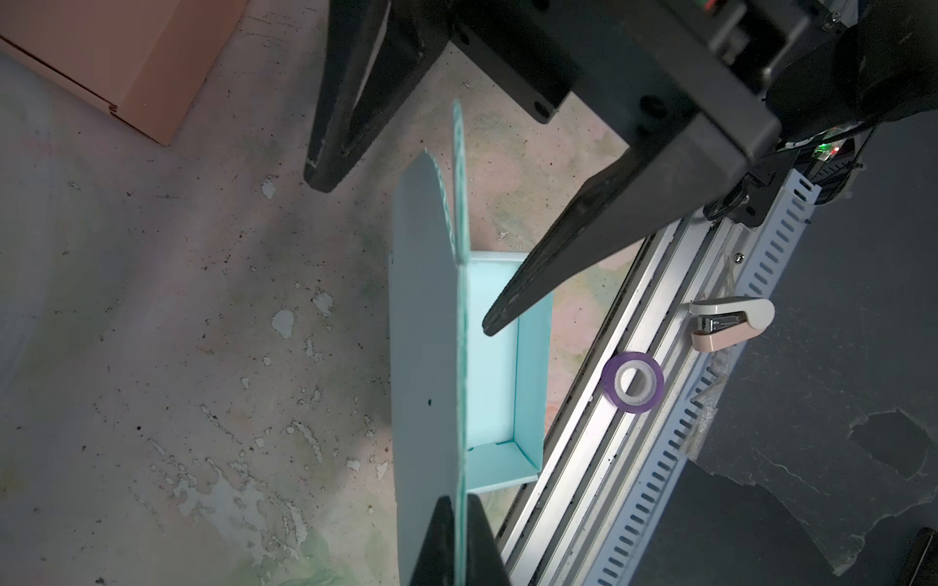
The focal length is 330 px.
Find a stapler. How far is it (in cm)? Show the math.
Location: (734, 320)
Opposite edges: (729, 297), (735, 343)
Apparent size = √((735 - 729)² + (343 - 297)²) = 46 px
True size ≈ 4.1 cm
Depth = focal length · true size / apparent size = 330 · 4.1 / 46 = 29.4 cm
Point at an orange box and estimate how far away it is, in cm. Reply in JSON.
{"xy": [132, 53], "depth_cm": 21.1}
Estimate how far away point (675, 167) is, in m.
0.081
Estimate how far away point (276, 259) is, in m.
0.268
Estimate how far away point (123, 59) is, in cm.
21.0
